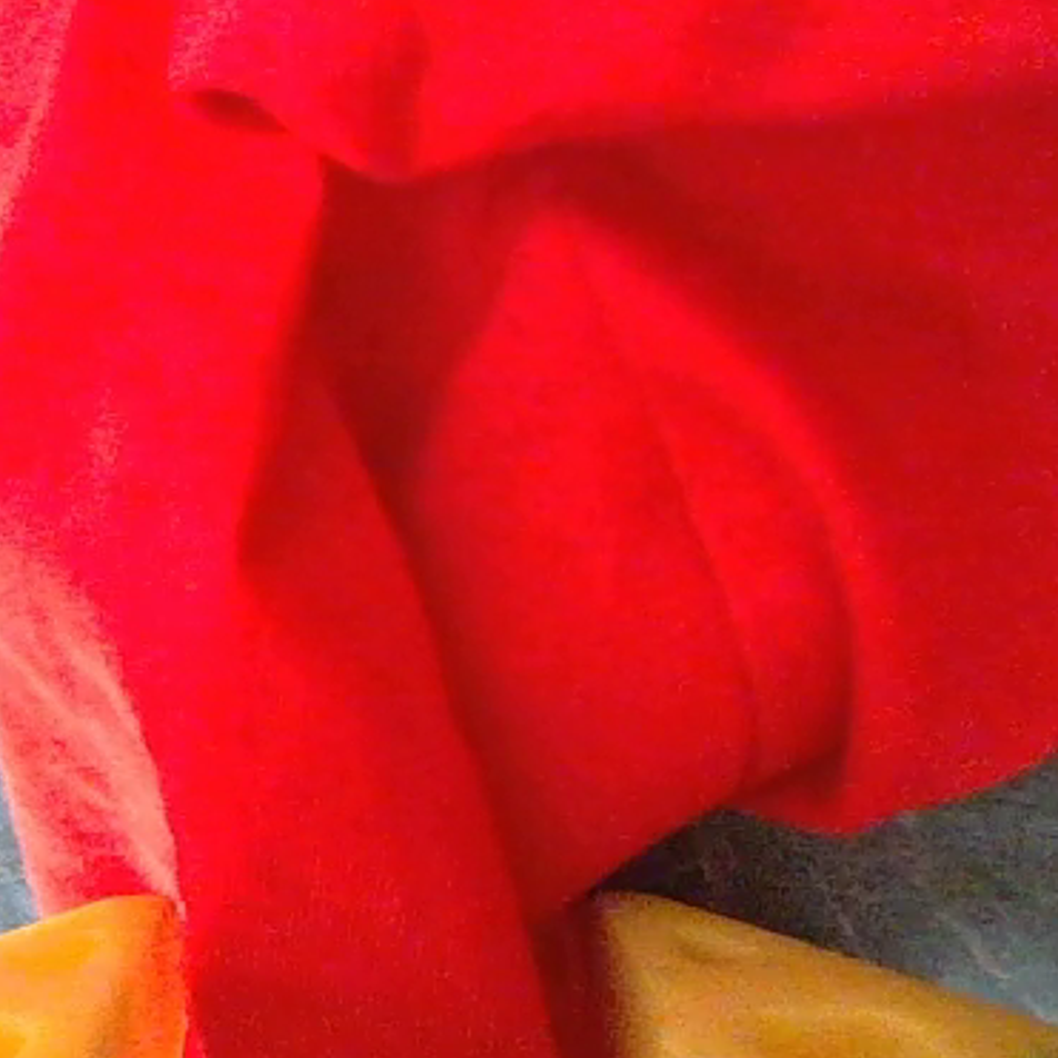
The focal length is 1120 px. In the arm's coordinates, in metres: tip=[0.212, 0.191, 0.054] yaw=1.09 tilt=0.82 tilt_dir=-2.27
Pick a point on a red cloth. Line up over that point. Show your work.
Red cloth: at (625, 343)
Going straight down, the gripper lands at: (384, 946)
Gap right in the picture ≈ 0.002 m
Gap up in the picture ≈ 0.047 m
Picture right, in the arm's axes = (cos(yaw), sin(yaw)) = (cos(1.09), sin(1.09)) = (0.462, 0.887)
Picture up, in the arm's axes = (-sin(yaw), cos(yaw)) = (-0.887, 0.462)
Move = gap right × picture right + gap up × picture up = 0.002 × (0.462, 0.887) + 0.047 × (-0.887, 0.462) = (-0.041, 0.023) m
New position = tip + move = (0.212, 0.191) + (-0.041, 0.023) = (0.171, 0.214) m
Distance to move = √((-0.041)² + 0.023²) = 0.047 m
Lined up to begin with (within 0.02 m)? 0.047 ≥ 0.02, so no
